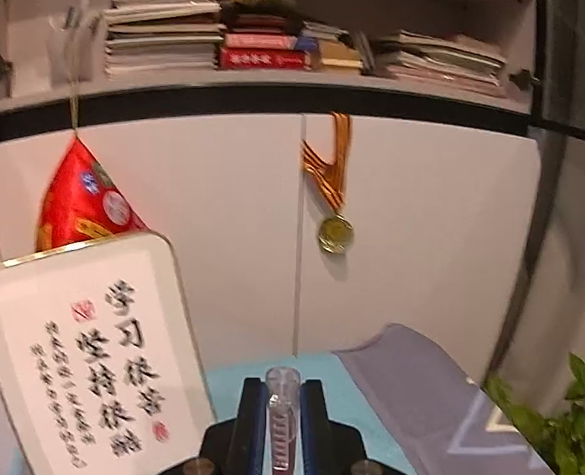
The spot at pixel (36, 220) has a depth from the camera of 548 millimetres.
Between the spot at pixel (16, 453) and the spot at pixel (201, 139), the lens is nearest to the spot at pixel (16, 453).
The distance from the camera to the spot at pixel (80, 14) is 500 millimetres.
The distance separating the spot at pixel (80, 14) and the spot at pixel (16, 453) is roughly 623 millimetres.
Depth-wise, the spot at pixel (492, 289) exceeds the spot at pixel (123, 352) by 523 millimetres.
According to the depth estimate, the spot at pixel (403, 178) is 689 millimetres from the camera.
